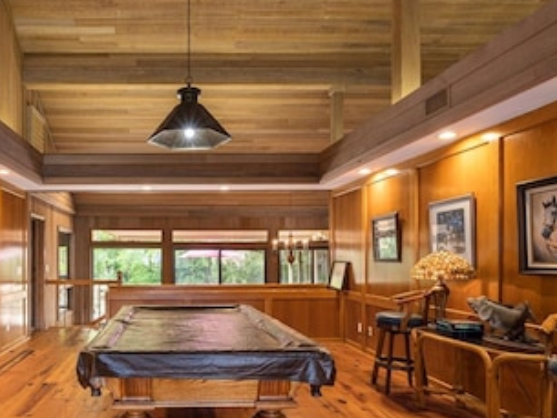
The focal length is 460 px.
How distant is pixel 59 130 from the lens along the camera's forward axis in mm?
8710

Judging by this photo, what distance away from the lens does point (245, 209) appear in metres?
11.1

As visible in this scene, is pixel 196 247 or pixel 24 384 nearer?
pixel 24 384

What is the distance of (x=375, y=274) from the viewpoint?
643cm

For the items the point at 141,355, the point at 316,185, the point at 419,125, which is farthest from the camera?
the point at 316,185

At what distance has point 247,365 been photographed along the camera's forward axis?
2.46 m

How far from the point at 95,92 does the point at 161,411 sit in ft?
20.7

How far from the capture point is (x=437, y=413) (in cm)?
414

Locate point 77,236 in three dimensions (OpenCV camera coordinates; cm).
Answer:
(-487, 65, 1037)

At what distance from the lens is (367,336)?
21.2 feet

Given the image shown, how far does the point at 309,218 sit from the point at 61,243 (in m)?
5.87

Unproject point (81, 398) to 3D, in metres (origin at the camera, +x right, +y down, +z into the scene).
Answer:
(-1.84, 1.78, 3.86)

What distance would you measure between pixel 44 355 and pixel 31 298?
8.00ft

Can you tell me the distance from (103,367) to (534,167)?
3.43m

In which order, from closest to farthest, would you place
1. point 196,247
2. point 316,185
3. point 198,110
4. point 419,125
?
point 198,110, point 419,125, point 316,185, point 196,247

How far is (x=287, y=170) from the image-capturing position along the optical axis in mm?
7192

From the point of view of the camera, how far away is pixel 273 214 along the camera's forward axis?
11.4 m

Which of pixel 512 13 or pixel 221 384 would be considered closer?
pixel 221 384

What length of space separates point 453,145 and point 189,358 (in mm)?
3511

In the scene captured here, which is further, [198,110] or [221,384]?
[198,110]

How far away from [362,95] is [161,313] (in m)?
6.11

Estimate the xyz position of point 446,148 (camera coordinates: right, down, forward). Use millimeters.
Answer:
(1516, -537, 5018)

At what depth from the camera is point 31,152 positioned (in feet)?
19.5
